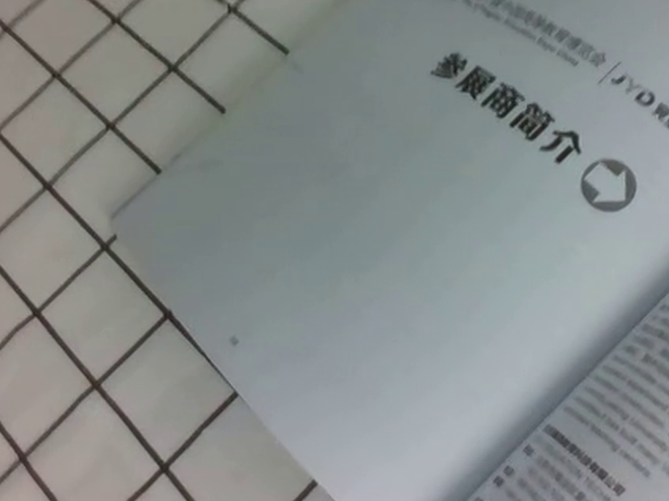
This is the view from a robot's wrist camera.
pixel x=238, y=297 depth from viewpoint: 39.1 cm.
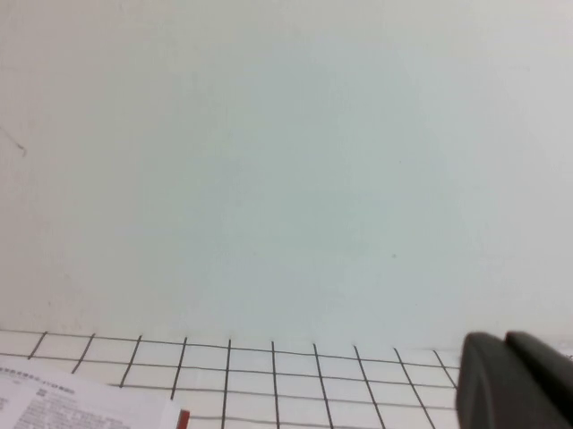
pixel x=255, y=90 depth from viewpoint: 52.4 cm.
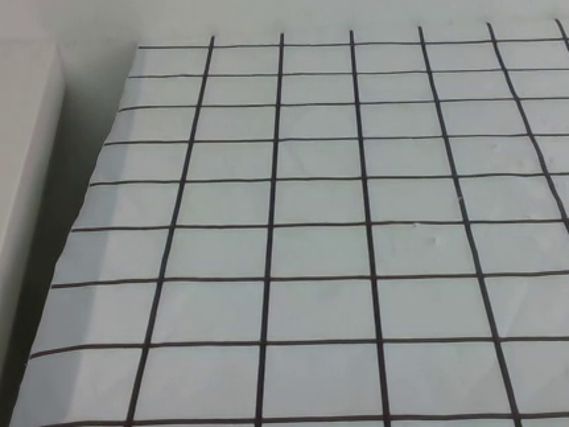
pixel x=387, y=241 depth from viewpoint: 38.4 cm.
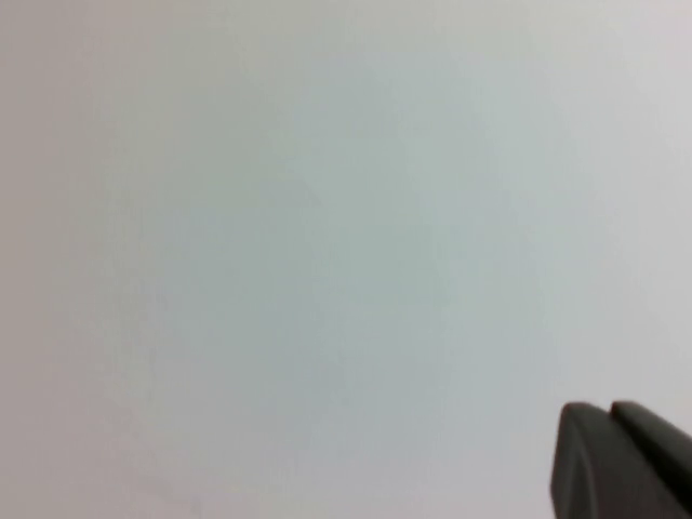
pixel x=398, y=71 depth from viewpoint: 49.6 cm.
